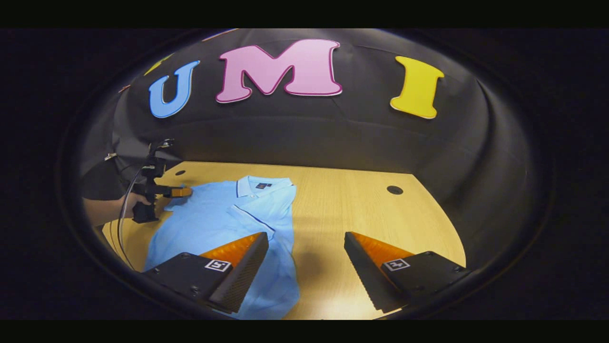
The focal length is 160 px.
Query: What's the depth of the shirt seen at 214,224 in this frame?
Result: 12.2 inches
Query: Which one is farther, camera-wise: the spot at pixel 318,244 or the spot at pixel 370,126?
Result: The spot at pixel 370,126
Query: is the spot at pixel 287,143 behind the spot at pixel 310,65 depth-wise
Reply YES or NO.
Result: YES
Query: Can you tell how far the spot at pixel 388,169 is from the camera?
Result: 21.6 inches
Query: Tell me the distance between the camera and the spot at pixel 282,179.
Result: 19.4 inches
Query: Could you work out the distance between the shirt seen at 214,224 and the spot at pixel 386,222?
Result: 17.2 inches
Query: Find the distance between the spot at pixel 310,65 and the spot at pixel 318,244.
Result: 20.3 inches
